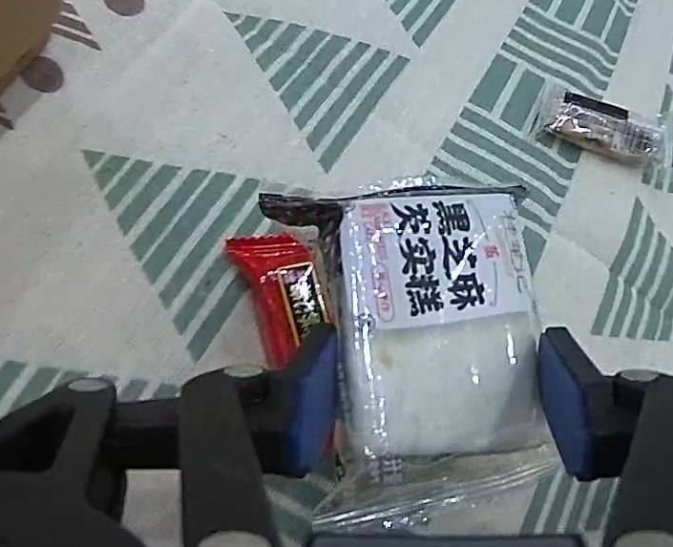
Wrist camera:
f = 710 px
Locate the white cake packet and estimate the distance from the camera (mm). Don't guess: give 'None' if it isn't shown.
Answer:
(436, 348), 139 mm
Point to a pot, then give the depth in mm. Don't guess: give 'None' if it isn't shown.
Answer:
None
